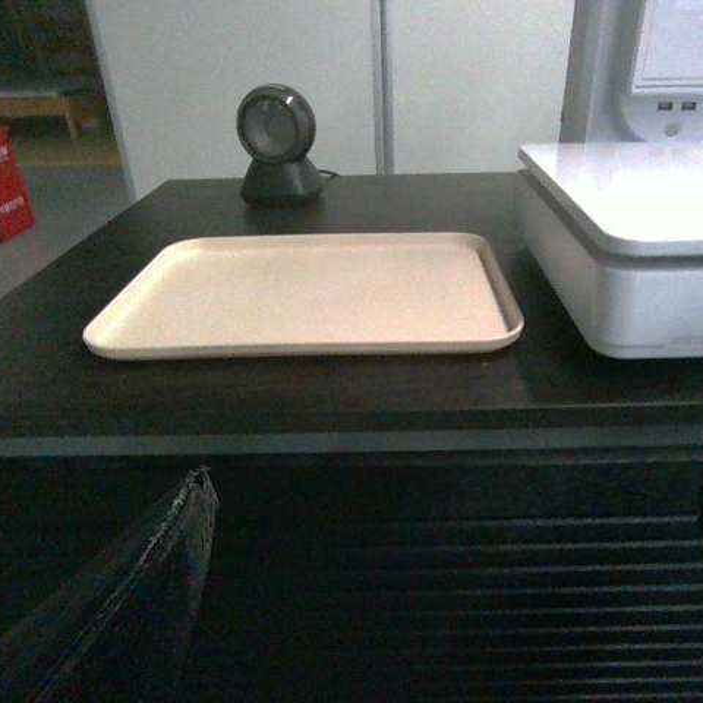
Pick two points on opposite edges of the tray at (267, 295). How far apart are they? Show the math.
Physical size ≈ 30.5 cm
Opposite edges: (114, 299), (512, 291)
Apparent size = √((512 - 114)² + (299 - 291)²) = 398 px
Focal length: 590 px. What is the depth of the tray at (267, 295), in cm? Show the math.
Depth = focal length × physical size / apparent size = 590 × 30.5 / 398 = 45.2 cm
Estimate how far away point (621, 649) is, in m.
0.429
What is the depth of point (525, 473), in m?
0.353
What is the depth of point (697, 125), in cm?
61.4
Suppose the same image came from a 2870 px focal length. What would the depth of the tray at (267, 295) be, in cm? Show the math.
Depth = focal length × physical size / apparent size = 2870 × 30.5 / 398 = 219.9 cm
